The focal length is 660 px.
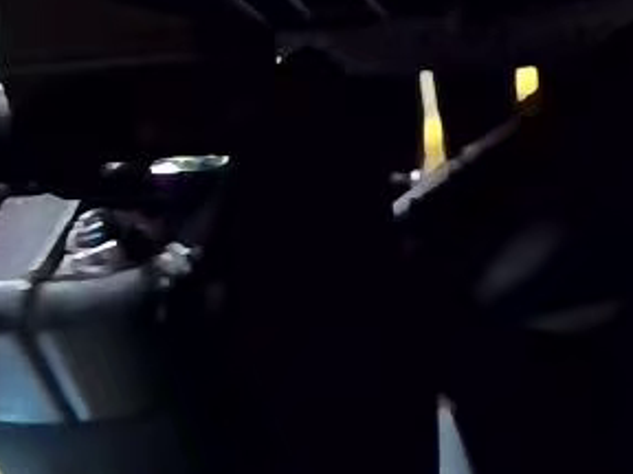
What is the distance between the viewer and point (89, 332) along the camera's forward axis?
0.047 meters

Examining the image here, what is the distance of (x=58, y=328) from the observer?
0.156 ft

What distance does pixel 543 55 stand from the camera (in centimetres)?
5.6

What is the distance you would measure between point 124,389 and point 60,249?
0.036 feet

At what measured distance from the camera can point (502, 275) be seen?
5.8cm

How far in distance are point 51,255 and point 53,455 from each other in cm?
1.3

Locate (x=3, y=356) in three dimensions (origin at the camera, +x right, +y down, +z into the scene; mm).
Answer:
(-20, 7, 50)

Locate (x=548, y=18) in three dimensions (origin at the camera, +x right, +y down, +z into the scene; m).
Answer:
(0.019, -0.018, 0.052)

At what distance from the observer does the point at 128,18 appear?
5.9 centimetres

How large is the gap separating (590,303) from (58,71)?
0.049 metres

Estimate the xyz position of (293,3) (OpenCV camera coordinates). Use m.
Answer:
(-0.002, -0.019, 0.055)

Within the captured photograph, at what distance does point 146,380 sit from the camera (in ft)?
0.155

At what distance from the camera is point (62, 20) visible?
0.060 meters

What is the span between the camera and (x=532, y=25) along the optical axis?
0.053 m

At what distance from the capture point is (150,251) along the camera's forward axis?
0.155 feet
